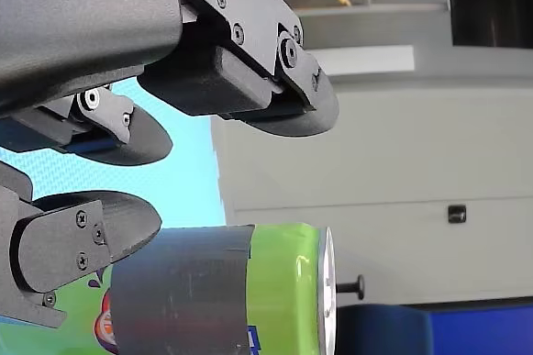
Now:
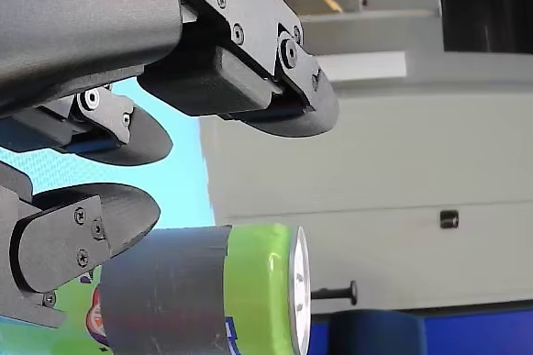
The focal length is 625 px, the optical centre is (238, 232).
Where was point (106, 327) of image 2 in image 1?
[117, 335]
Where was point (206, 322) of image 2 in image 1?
[227, 331]
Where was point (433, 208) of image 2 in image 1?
[441, 203]
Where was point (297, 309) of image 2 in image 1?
[325, 316]
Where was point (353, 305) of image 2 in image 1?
[360, 299]
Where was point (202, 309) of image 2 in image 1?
[222, 317]
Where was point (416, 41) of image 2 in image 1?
[424, 35]
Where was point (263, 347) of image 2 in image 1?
out of view
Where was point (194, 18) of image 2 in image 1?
on the gripper
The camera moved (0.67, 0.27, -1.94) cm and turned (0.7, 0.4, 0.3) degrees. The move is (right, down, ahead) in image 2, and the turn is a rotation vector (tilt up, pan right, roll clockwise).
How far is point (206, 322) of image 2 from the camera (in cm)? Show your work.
Match in image 1: (227, 331)
Lens distortion: small
Corrected for the turn = (227, 331) rotated by (-0.7, -0.4, -0.3) degrees = (223, 339)
Disparity in x = 223 - 206 = 17 px
Pixels from centre = 223 - 238 = -15 px
Depth = (focal length * move right - pixels from centre * move ahead) / disparity = (625 * 0.67 - (-15) * (-1.94)) / 17 = (418.75 - 29.1) / 17 = 389.65 / 17 = 22.9 cm
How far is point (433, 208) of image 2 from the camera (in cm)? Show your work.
Match in image 1: (441, 203)
Lens distortion: too large to triangulate
Depth by eye ≈ 188.7 cm
